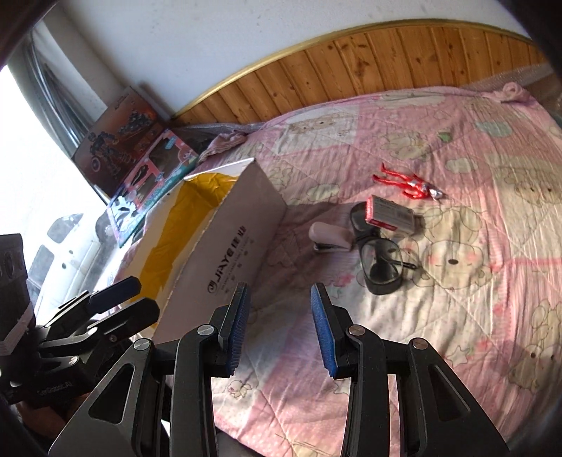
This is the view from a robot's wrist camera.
Depth reading at the spot at pixel (230, 233) (m)? Number only. 0.294
Need depth of the spot at pixel (418, 270) from the camera. Use m. Number only. 0.222
Quick sanity check: the spot at pixel (142, 210) more than 0.34 m out from the camera? Yes
Quick one: the spot at pixel (269, 358) or the spot at pixel (224, 143), which is farther out from the camera? spot at pixel (224, 143)
depth from camera for the spot at pixel (217, 129)
Use m. Number only. 0.801
